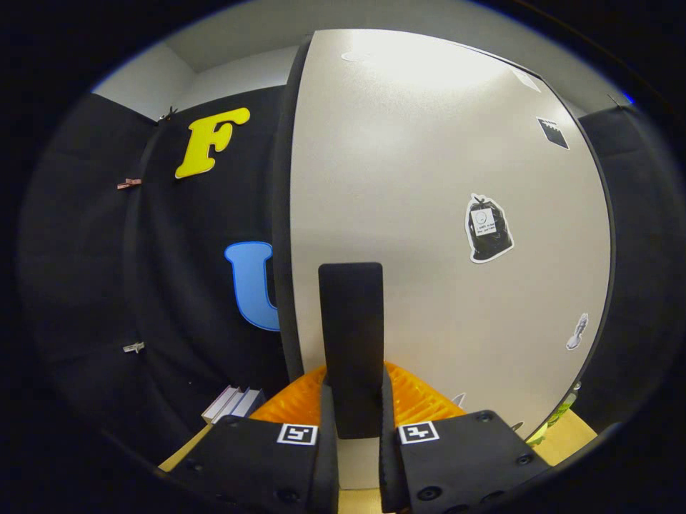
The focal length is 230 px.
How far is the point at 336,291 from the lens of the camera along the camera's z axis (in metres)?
0.110

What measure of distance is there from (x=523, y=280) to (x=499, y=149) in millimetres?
124

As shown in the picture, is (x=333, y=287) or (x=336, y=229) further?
(x=336, y=229)

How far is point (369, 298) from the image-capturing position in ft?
0.363

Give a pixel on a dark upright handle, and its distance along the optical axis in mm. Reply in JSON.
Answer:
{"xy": [351, 335], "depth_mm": 111}

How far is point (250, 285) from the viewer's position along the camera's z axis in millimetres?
578

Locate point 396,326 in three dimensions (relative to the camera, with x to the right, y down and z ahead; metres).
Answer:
(0.035, 0.052, 0.145)

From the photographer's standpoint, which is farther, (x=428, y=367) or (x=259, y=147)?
(x=259, y=147)

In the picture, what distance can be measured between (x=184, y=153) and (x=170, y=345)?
29.94 inches

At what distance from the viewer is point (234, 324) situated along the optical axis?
599 mm

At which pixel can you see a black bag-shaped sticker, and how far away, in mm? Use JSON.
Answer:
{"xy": [488, 230], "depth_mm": 141}

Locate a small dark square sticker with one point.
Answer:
(552,133)

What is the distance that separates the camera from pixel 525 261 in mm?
141

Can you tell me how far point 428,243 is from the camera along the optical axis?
14.3 centimetres

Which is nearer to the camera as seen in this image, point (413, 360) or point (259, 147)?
point (413, 360)

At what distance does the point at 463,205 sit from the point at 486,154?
0.059 m

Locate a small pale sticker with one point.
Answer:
(577, 333)

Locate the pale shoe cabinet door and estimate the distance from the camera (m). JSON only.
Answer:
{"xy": [446, 214], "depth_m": 0.142}

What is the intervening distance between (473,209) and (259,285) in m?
0.544

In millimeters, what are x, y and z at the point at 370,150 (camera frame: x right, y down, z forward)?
(17, -84, 144)

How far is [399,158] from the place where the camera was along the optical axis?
14.3cm

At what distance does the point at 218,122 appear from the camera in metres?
0.593
